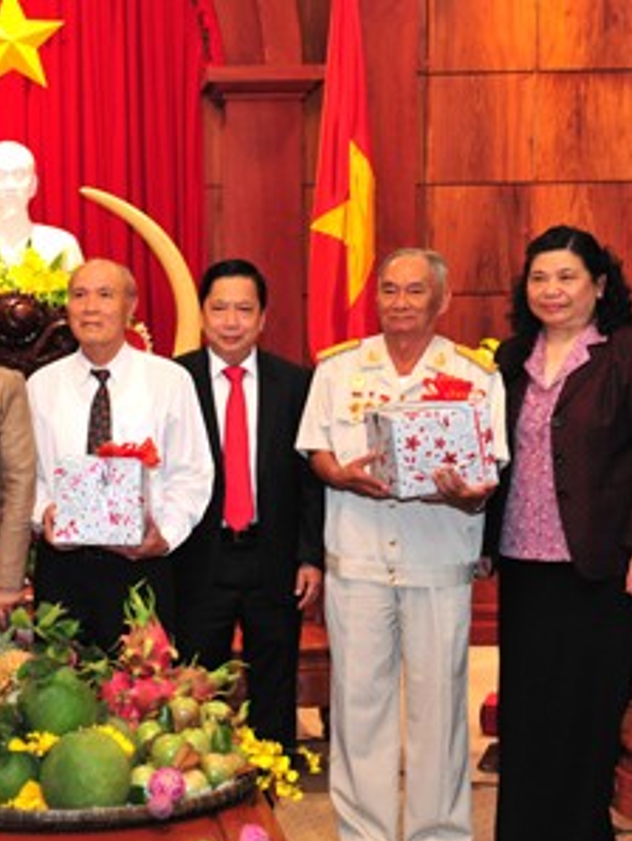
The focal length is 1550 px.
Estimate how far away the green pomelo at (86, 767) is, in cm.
229.5
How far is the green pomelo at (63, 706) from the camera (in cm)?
244.3
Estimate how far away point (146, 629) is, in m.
2.670
